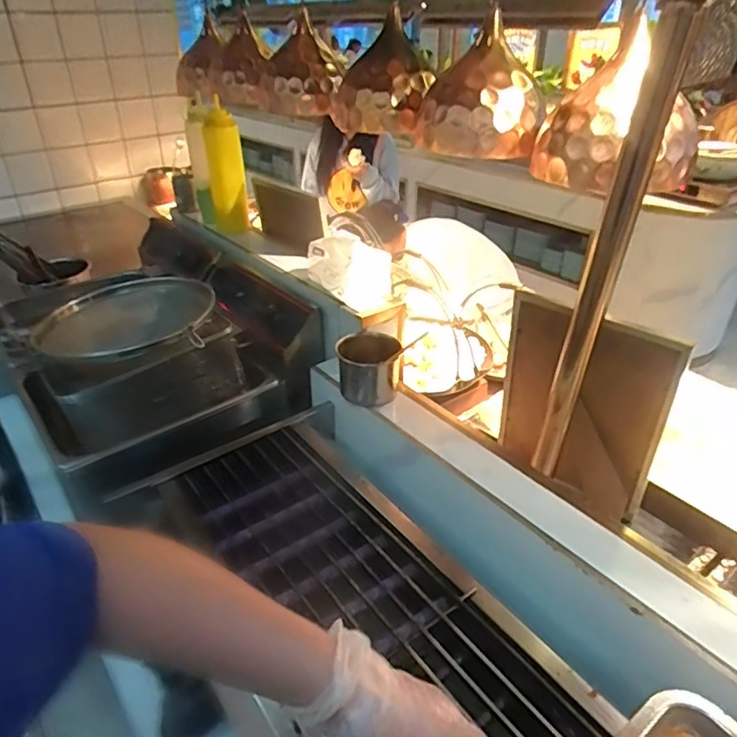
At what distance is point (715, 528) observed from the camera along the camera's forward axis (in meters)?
0.797

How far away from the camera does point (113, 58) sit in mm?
853

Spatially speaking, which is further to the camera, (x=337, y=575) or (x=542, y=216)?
(x=542, y=216)

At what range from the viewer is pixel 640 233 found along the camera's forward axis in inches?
94.20

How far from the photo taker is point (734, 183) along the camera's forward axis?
229.4 centimetres

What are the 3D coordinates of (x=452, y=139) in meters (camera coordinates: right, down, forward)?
(0.160, -0.437, 1.081)

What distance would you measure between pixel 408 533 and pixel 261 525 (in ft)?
0.604

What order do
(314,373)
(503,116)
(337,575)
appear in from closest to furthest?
(337,575)
(314,373)
(503,116)

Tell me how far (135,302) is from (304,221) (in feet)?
1.267

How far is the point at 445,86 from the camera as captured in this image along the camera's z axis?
3.494 ft

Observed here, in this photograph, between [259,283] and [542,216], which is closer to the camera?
[259,283]

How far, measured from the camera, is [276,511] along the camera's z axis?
720 millimetres

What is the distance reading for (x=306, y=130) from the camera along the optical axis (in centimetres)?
248.3

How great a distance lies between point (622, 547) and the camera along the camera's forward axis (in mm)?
598

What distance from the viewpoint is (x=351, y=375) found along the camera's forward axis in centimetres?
79.6

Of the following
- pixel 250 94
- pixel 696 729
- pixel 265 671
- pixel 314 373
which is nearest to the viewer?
pixel 265 671

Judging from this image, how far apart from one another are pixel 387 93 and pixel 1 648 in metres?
1.209

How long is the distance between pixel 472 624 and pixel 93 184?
4.288 ft

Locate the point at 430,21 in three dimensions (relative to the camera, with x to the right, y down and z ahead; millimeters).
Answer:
(276, -1537, 2507)

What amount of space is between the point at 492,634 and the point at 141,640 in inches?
14.24

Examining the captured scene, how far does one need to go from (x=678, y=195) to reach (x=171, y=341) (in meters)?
2.298

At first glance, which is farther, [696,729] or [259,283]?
[259,283]

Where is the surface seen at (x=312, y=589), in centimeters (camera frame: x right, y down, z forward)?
(-6.3, 24.7, 63.1)
